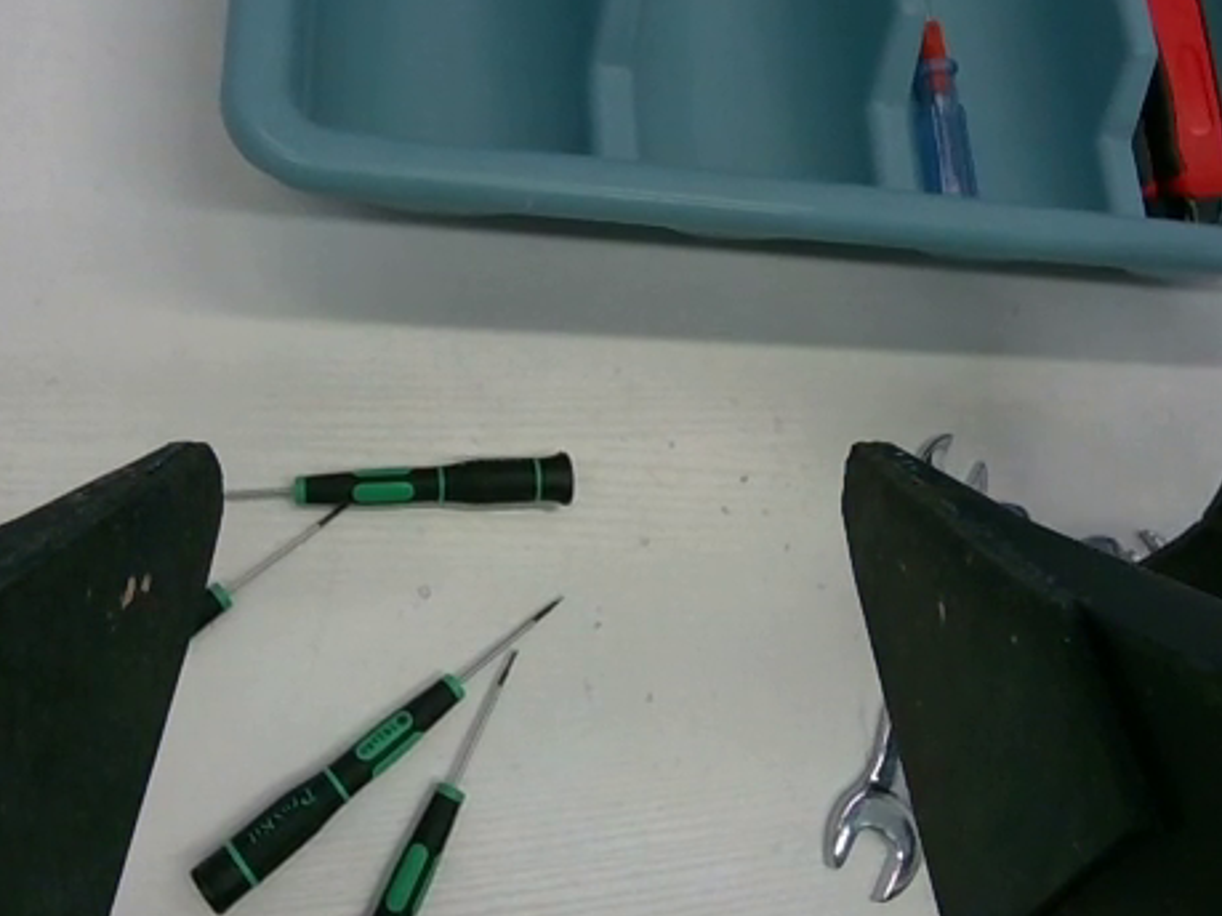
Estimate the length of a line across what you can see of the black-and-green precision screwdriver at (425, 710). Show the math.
Physical span ≈ 14.6 cm
Edge pixels: (204, 894), (560, 598)
Apparent span = √((560 − 204)² + (894 − 598)²) = 463 px
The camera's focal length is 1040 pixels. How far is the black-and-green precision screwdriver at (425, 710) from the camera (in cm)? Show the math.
Depth = focal length × physical span ÷ apparent span = 1040 × 14.6 ÷ 463 = 32.8 cm
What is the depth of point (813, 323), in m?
0.443
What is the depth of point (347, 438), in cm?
37.0
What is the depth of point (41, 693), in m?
0.100
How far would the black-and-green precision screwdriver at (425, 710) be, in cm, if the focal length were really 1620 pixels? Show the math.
Depth = focal length × physical span ÷ apparent span = 1620 × 14.6 ÷ 463 = 51.1 cm
